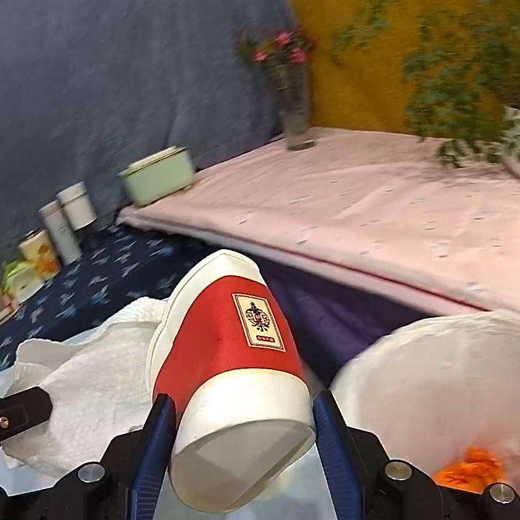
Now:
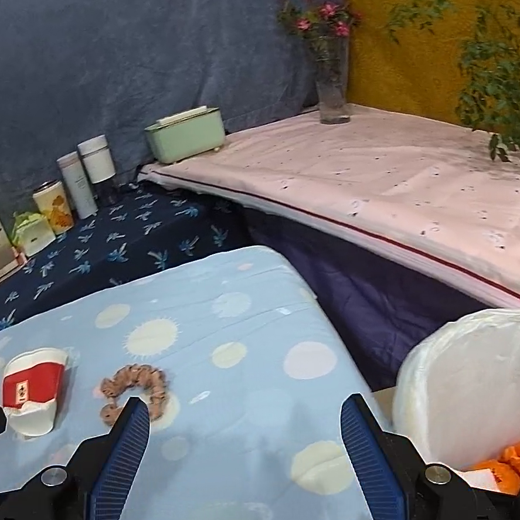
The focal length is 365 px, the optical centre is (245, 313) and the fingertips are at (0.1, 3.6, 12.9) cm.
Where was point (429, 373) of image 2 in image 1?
[363, 386]
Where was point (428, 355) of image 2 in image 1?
[360, 370]
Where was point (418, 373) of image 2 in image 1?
[350, 388]
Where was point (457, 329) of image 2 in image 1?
[392, 342]
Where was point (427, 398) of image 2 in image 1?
[361, 411]
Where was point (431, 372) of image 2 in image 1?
[367, 386]
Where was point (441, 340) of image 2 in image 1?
[375, 354]
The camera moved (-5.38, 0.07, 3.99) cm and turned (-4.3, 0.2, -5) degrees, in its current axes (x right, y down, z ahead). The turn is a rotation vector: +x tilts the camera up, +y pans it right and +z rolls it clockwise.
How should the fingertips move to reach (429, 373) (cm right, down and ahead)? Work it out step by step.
Same point in image 1: (363, 386)
Lens distortion: too large to triangulate
Depth ≈ 26.3 cm
Right of the camera ≈ 14.8 cm
Down from the camera ≈ 4.8 cm
From the fingertips = (right, down, depth) - fingertips = (14.8, 4.8, 26.3) - (0.1, 3.6, 12.9) = (14.7, 1.2, 13.4) cm
Between the fingers? no
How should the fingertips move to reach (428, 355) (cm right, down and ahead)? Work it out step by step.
Same point in image 1: (360, 370)
Lens distortion: too large to triangulate
Depth ≈ 26.8 cm
Right of the camera ≈ 14.9 cm
Down from the camera ≈ 3.4 cm
From the fingertips = (right, down, depth) - fingertips = (14.9, 3.4, 26.8) - (0.1, 3.6, 12.9) = (14.8, -0.2, 13.9) cm
Between the fingers? no
